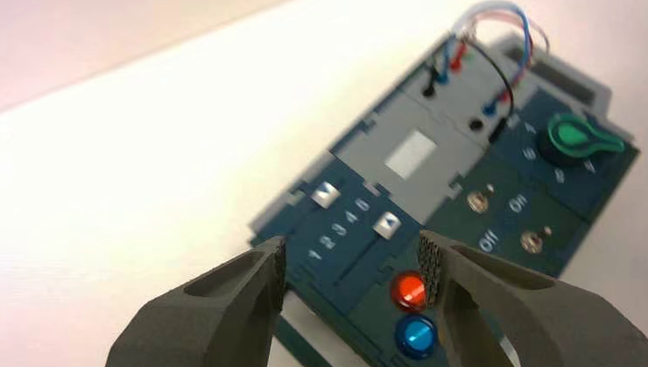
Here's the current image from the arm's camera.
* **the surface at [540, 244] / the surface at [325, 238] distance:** 18.0 centimetres
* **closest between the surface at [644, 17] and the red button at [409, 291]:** The red button at [409, 291]
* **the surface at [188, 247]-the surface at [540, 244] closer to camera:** The surface at [540, 244]
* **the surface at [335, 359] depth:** 34.7 centimetres
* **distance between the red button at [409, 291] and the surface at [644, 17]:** 56.3 centimetres
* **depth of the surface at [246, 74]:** 50.1 centimetres
